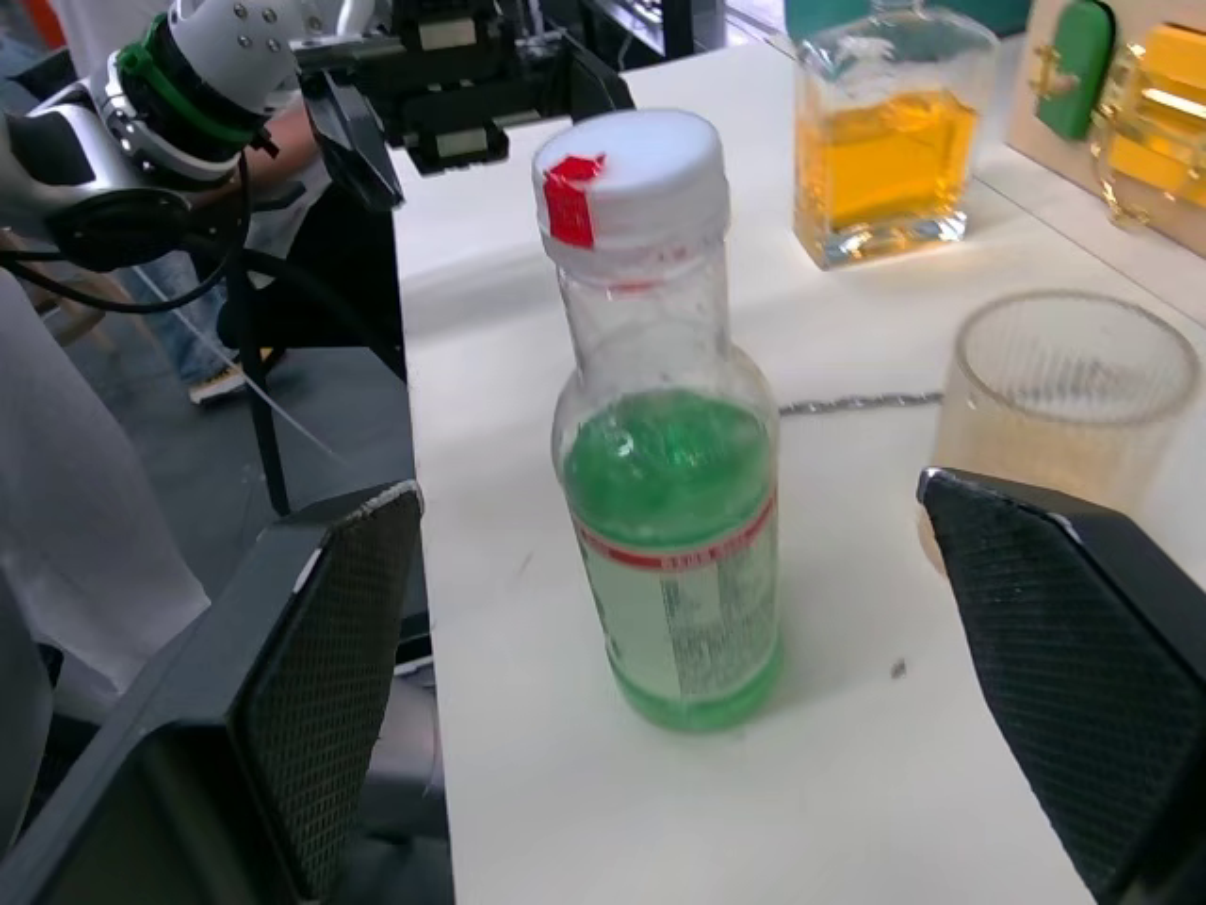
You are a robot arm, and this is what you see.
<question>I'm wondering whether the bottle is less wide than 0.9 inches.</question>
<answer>No.</answer>
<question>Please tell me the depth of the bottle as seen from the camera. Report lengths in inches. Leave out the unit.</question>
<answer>7.4</answer>
